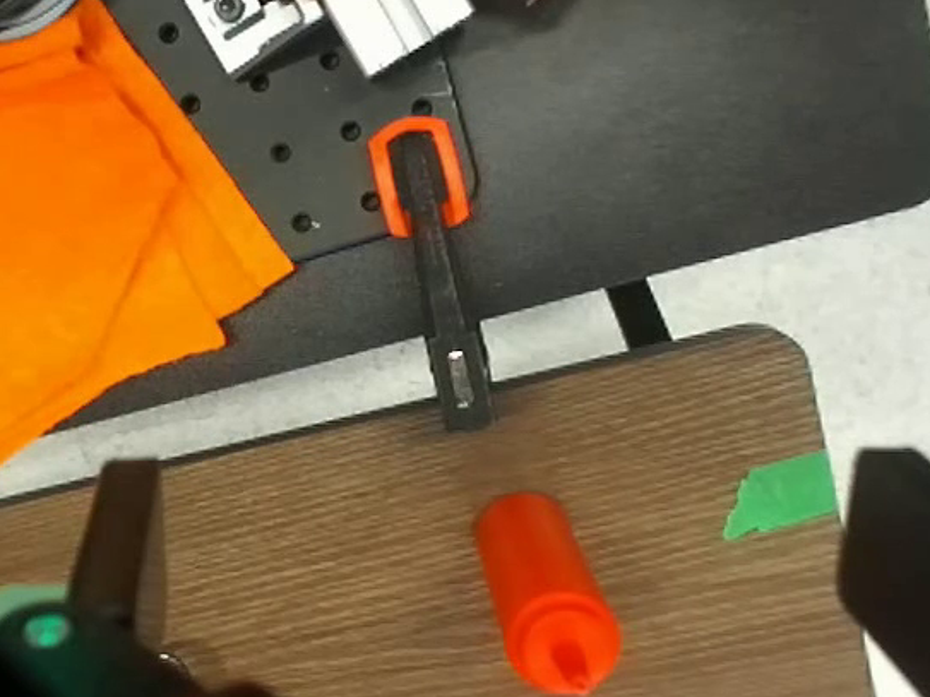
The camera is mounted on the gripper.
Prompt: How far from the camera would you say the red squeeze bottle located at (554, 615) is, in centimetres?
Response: 38.1

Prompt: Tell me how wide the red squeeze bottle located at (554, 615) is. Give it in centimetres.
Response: 3.3

